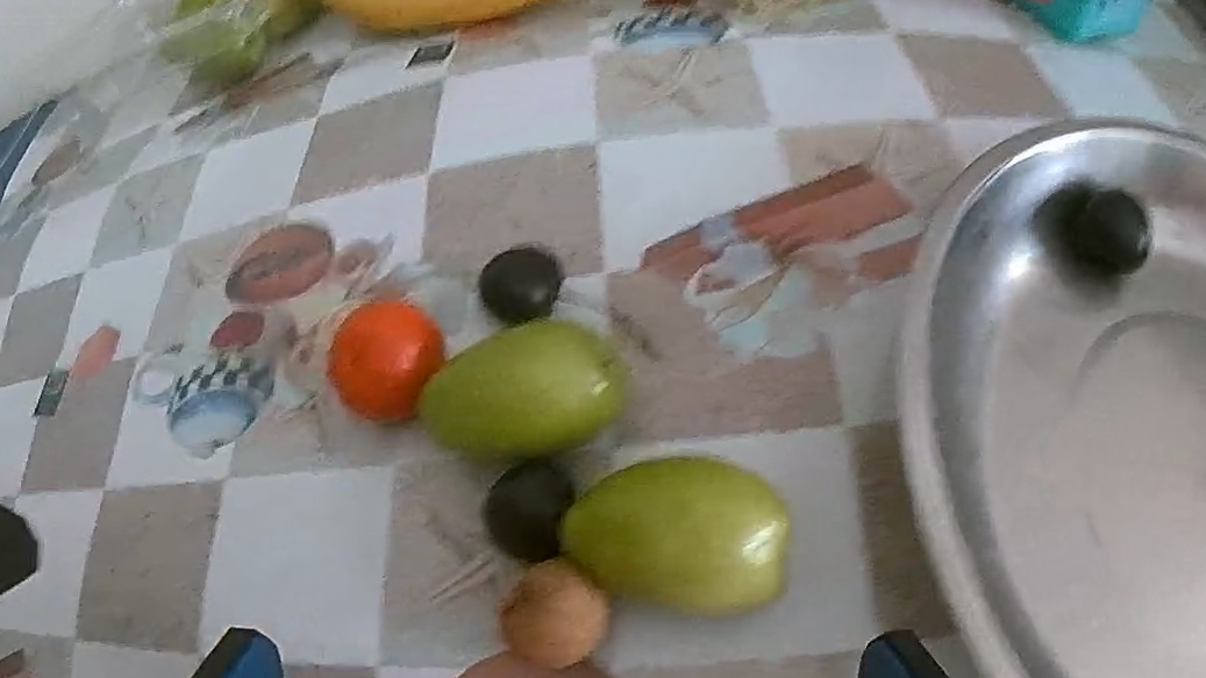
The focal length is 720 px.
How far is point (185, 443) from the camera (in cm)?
23.9
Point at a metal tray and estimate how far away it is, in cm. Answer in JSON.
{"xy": [1034, 568], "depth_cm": 15.7}
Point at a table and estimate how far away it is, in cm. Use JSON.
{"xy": [801, 382], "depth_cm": 19.7}
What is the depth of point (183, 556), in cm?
21.7
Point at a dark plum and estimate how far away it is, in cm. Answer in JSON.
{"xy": [528, 509], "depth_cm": 17.8}
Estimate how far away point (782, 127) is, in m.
0.239
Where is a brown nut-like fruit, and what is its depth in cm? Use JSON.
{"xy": [557, 614], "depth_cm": 16.2}
